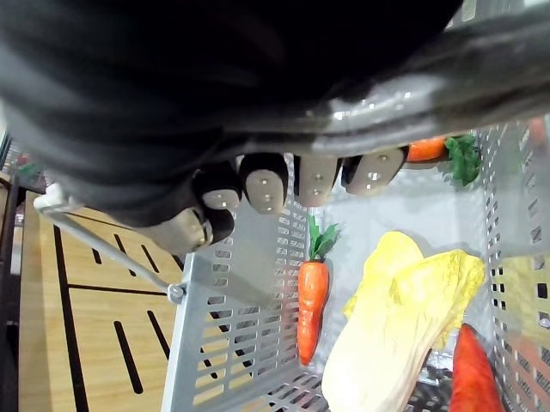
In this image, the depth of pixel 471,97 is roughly 5.1 centimeters.
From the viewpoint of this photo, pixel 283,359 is 31.2 centimeters away.
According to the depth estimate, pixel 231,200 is 10.0 centimeters from the camera.
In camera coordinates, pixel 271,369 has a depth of 29.7 centimeters.
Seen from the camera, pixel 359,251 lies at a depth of 33.6 centimeters.
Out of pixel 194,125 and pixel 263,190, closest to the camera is pixel 194,125.
